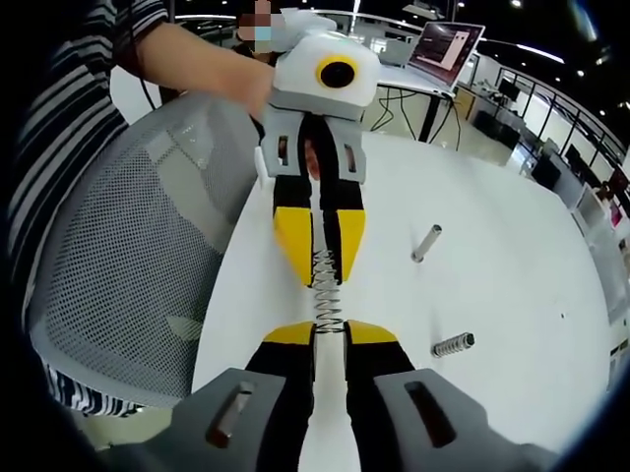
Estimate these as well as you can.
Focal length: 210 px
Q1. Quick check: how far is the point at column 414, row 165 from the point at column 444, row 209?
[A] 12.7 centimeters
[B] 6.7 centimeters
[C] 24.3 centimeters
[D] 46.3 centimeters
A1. A

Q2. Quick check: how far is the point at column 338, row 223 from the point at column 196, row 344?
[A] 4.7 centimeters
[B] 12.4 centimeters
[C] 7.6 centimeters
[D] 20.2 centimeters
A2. D

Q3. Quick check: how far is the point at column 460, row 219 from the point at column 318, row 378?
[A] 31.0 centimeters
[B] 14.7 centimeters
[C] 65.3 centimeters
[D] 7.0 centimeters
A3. A

